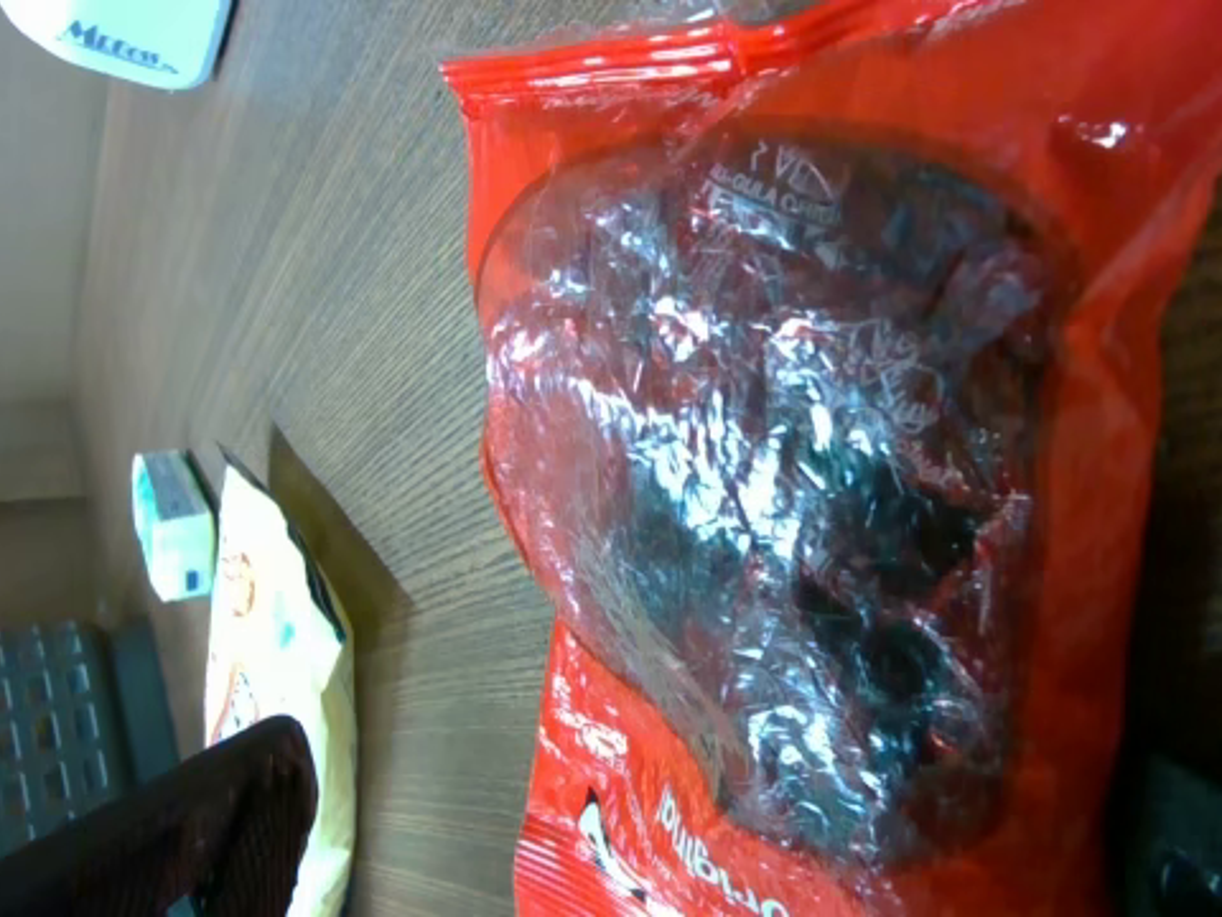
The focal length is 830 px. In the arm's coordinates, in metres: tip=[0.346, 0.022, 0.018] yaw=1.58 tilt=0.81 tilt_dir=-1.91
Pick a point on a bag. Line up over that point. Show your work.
Bag: pixel (838, 215)
Going straight down, the gripper lands at: (708, 759)
Error right in the picture ≈ 0.015 m
Error up in the picture ≈ 0.060 m
Picture right, in the arm's axes = (cos(yaw), sin(yaw)) = (cos(1.58), sin(1.58)) = (-0.009, 1.000)
Picture up, in the arm's axes = (-sin(yaw), cos(yaw)) = (-1.000, -0.009)
Move = error right × picture right + error up × picture up = 0.015 × (-0.009, 1.000) + 0.060 × (-1.000, -0.009) = (-0.060, 0.014) m
Target = tip + move = (0.346, 0.022) + (-0.060, 0.014) = (0.286, 0.036) m
Length of the move = √((-0.060)² + 0.014²) = 0.062 m
Lined up before moving (within 0.02 m)? 0.062 ≥ 0.02, so no
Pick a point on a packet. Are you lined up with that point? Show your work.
Packet: pixel (278, 625)
Going straight down, the gripper lands at: (708, 759)
Error right in the picture ≈ -0.242 m
Error up in the picture ≈ -0.060 m, ignoring height (the point only appears above the landing spot because of the viewpoint)
Picture right, in the arm's axes = (cos(yaw), sin(yaw)) = (cos(1.58), sin(1.58)) = (-0.009, 1.000)
Picture up, in the arm's axes = (-sin(yaw), cos(yaw)) = (-1.000, -0.009)
Move = error right × picture right + error up × picture up = -0.242 × (-0.009, 1.000) + (-0.060) × (-1.000, -0.009) = (0.062, -0.241) m
Target = tip + move = (0.346, 0.022) + (0.062, -0.241) = (0.408, -0.219) m
Length of the move = √(0.062² + (-0.241)²) = 0.249 m
Lined up (within 0.02 m)? 0.249 ≥ 0.02, so no
